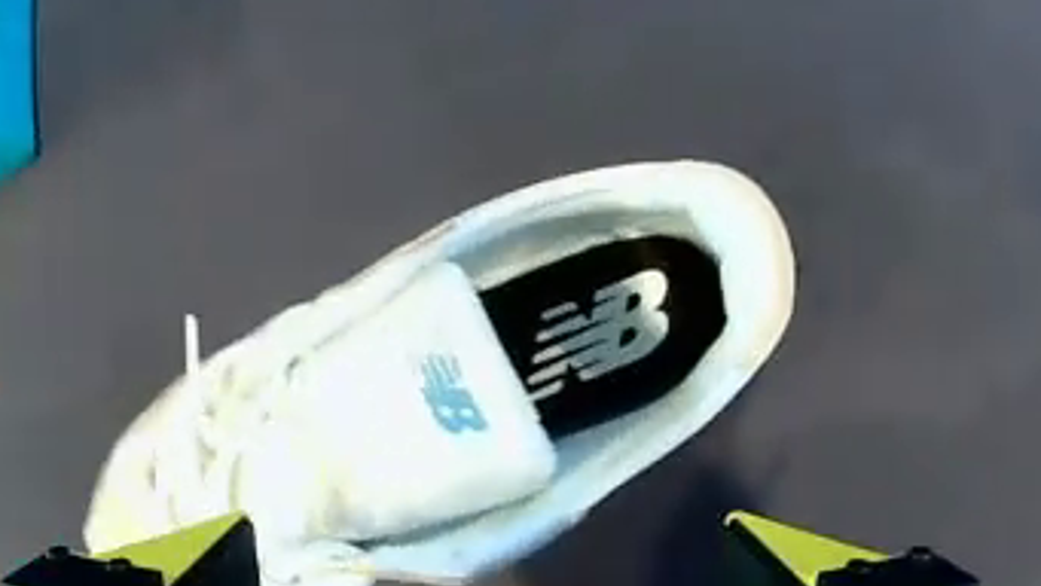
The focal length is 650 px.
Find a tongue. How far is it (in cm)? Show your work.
Pixel: (413, 434)
Edges: (335, 343), (428, 525)
Size in the image = sqrt((428 - 335)**2 + (525 - 343)**2) = 204 px
True size ~ 5.4 cm
Distance from the camera = focal length * true size / size in the image = 650 * 5.4 / 204 = 17.2 cm
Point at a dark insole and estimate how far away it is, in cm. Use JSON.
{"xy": [602, 328], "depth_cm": 21.7}
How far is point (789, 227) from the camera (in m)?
0.258
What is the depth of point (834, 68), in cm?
26.5
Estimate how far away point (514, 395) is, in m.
0.160
